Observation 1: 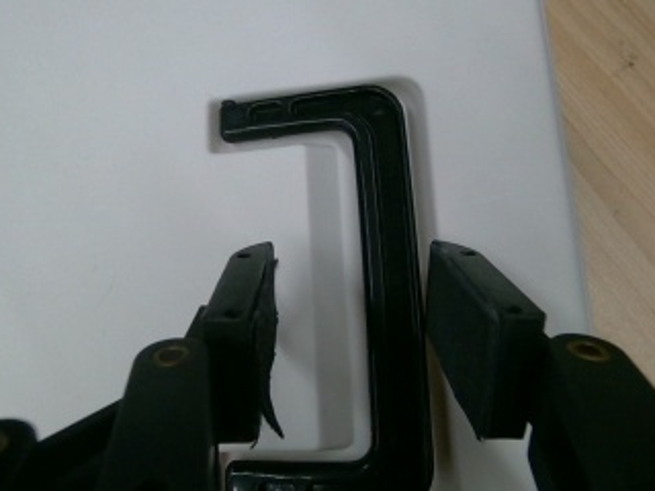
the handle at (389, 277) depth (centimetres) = 9.7
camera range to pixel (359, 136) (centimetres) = 11.4
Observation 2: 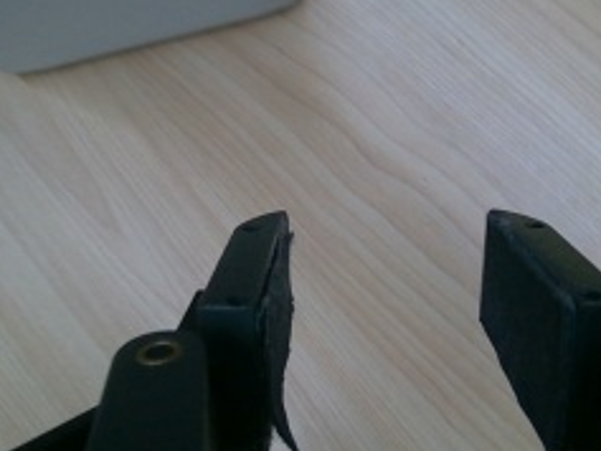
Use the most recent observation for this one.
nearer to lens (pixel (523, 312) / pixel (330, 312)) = pixel (523, 312)
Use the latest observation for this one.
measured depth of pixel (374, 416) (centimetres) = 23.1
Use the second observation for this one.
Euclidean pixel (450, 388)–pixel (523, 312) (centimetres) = 15.7
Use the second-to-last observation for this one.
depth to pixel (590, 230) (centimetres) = 24.8
